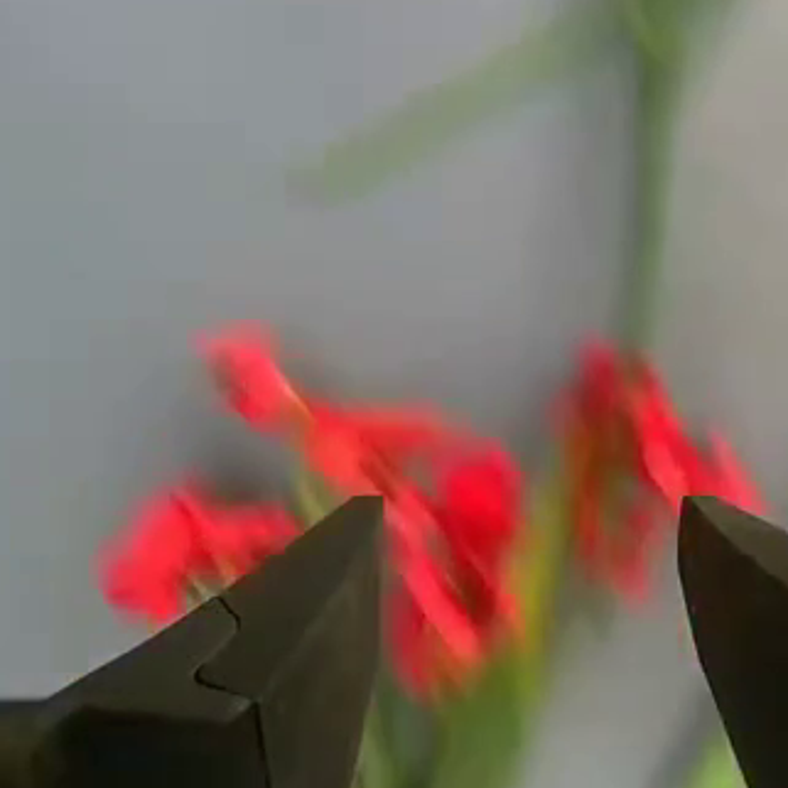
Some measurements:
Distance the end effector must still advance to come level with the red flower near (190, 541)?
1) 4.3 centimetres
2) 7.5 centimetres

2

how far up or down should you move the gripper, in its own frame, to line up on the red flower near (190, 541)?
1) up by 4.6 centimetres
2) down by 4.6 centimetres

2

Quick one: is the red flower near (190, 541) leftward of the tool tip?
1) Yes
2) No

1

